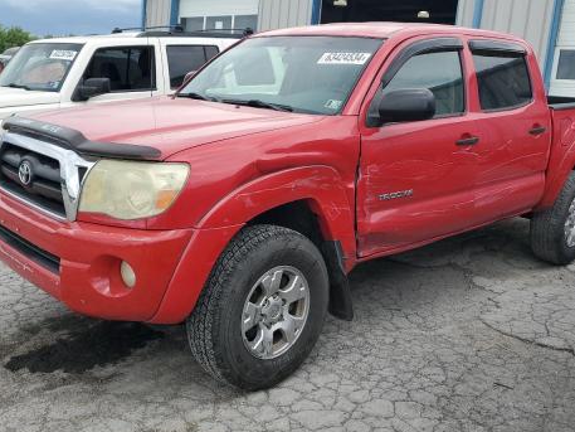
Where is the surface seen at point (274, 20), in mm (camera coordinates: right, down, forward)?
(-292, -4479, 14490)

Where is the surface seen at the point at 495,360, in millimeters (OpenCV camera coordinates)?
(1183, 826, 3617)

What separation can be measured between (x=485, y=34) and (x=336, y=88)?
5.26ft

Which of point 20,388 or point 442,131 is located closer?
point 20,388

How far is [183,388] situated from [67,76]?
4258 mm

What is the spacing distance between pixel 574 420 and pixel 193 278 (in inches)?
76.7

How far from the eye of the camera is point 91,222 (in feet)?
9.05

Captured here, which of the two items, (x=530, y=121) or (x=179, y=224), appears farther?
(x=530, y=121)

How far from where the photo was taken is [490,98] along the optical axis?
4.41 meters

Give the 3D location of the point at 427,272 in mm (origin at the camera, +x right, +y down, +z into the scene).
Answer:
(1123, 456, 5093)

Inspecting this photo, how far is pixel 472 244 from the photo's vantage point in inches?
232

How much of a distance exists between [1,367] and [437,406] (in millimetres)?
2277

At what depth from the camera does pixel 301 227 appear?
11.2 ft

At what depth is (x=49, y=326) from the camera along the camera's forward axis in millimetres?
3821

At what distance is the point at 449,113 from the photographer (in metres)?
4.05

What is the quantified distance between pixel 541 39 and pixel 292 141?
29.3 ft

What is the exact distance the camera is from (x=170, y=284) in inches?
107

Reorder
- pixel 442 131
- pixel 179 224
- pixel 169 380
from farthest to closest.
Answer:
pixel 442 131, pixel 169 380, pixel 179 224

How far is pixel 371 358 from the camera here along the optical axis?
3.60 metres

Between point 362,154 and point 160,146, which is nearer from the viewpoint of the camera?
point 160,146

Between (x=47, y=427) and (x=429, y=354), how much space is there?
210 cm

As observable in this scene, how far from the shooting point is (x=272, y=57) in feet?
13.4

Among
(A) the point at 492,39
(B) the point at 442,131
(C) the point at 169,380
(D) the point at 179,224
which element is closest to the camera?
(D) the point at 179,224
